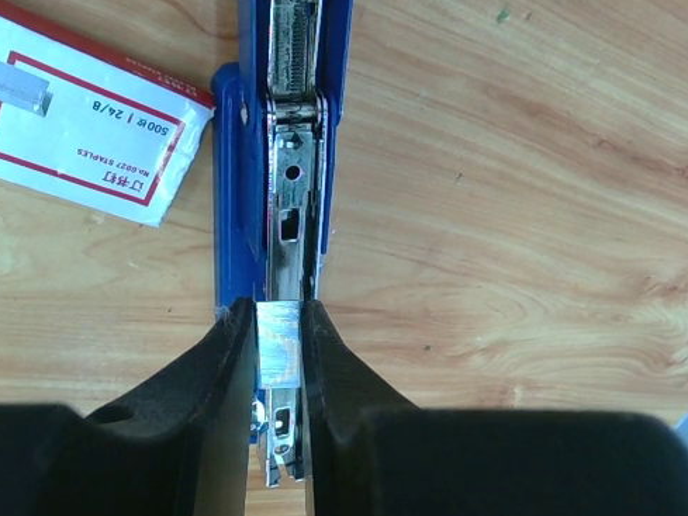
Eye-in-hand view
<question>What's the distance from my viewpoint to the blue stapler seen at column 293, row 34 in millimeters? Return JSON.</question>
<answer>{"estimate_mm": 122}</answer>
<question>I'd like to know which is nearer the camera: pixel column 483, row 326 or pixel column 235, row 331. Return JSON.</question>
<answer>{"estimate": "pixel column 235, row 331"}</answer>
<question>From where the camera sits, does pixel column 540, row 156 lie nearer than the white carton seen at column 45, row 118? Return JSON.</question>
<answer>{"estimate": false}</answer>
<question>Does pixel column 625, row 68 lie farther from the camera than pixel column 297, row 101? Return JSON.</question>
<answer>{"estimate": true}</answer>
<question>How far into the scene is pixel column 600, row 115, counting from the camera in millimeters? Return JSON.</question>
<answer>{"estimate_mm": 203}</answer>
